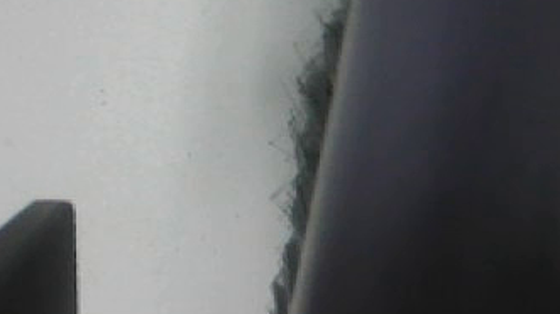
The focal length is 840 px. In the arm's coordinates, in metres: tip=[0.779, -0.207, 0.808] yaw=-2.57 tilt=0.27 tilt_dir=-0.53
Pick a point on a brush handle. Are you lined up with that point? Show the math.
Brush handle: at (479, 70)
Going straight down, the gripper lands at: (325, 133)
Error right in the picture ≈ 0.022 m
Error up in the picture ≈ 0.031 m
Picture right, in the arm's axes = (cos(yaw), sin(yaw)) = (cos(-2.57), sin(-2.57)) = (-0.841, -0.541)
Picture up, in the arm's axes = (-sin(yaw), cos(yaw)) = (0.541, -0.841)
Move = error right × picture right + error up × picture up = 0.022 × (-0.841, -0.541) + 0.031 × (0.541, -0.841) = (-0.002, -0.038) m
Goal = tip + move = (0.779, -0.207) + (-0.002, -0.038) = (0.777, -0.245) m
Distance to move = √((-0.002)² + (-0.038)²) = 0.038 m
Lined up (within 0.02 m)? 0.038 ≥ 0.02, so no
